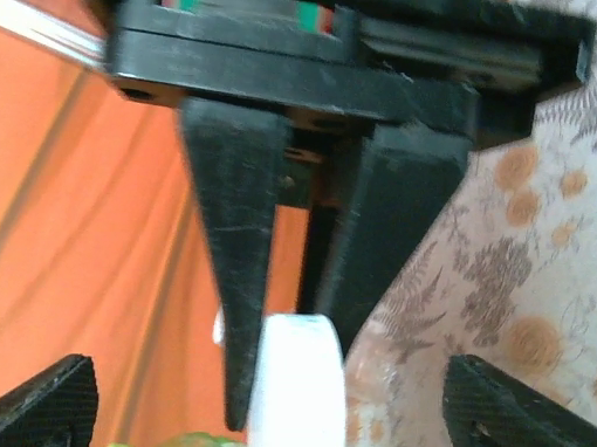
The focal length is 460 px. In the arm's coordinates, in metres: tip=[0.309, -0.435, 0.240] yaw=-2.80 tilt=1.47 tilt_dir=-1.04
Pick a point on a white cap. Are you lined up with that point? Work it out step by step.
White cap: at (295, 408)
Spot straight below the gripper: (269, 378)
Gap right in the picture ≈ 0.011 m
Gap up in the picture ≈ -0.013 m
Picture right, in the arm's axes = (cos(yaw), sin(yaw)) = (cos(-2.80), sin(-2.80)) = (-0.942, -0.335)
Picture up, in the arm's axes = (-sin(yaw), cos(yaw)) = (0.335, -0.942)
Move = gap right × picture right + gap up × picture up = 0.011 × (-0.942, -0.335) + (-0.013) × (0.335, -0.942) = (-0.015, 0.009) m
New position = tip + move = (0.309, -0.435) + (-0.015, 0.009) = (0.294, -0.426) m
Length of the move = √((-0.015)² + 0.009²) = 0.017 m
Lined up (within 0.02 m)? 0.017 < 0.02, so yes
